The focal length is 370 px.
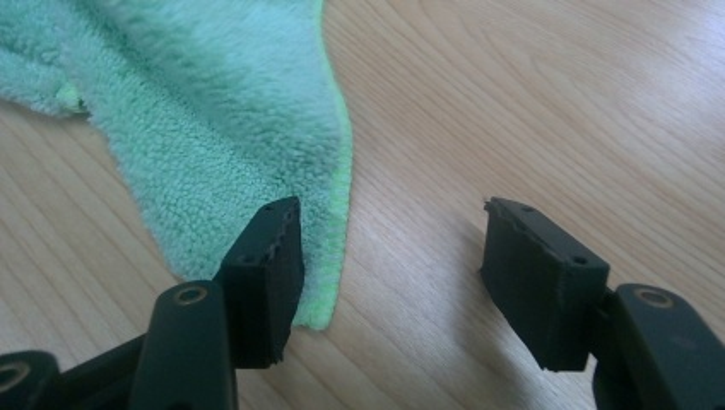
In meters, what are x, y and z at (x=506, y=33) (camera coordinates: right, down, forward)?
(0.057, -0.067, 0.145)

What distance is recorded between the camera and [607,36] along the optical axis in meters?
0.144

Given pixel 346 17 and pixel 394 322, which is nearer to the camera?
pixel 394 322

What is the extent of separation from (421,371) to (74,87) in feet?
0.446

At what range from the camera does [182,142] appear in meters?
0.107

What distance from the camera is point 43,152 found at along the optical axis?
125 mm

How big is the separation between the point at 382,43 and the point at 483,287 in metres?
0.098

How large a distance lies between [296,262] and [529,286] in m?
0.049

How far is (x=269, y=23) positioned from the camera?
0.135m

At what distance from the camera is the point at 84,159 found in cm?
12.3

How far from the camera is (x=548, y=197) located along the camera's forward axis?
4.58 inches

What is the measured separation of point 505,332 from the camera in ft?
0.330

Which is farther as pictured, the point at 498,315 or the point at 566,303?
the point at 498,315

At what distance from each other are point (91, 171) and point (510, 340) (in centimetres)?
13.9

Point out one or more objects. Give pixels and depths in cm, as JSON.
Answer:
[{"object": "towel", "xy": [212, 110], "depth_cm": 11.1}]

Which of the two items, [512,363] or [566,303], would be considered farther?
[512,363]

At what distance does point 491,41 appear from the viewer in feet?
0.469

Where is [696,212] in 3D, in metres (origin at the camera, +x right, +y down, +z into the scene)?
(0.103, 0.003, 0.114)
